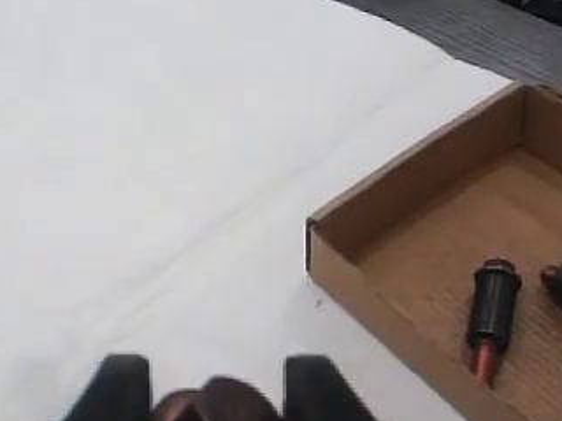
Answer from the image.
### Quick one: depth of the box at column 427, row 304, in cm? Roughly is fine. Return JSON.
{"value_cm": 41}

### What's the depth to the spot at pixel column 527, row 246, in cm? Roughly is fine. Return JSON.
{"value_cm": 43}

### How far is the box at column 427, row 304 located from the spot at pixel column 113, row 290, in cm? Roughly is fine. Return JSON.
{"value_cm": 15}

### How far is the spot at pixel column 520, row 34 from me, looking through this camera, in cm? Roughly is fine. Return JSON.
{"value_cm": 55}

### Please compare the spot at pixel column 76, row 179 and the spot at pixel column 86, row 353 and say which is nearer to the camera. Return JSON.
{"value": "spot at pixel column 86, row 353"}

### what depth is the spot at pixel column 113, row 290 at
Report lengths in cm. Roughly is fine. Return JSON.
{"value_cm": 41}

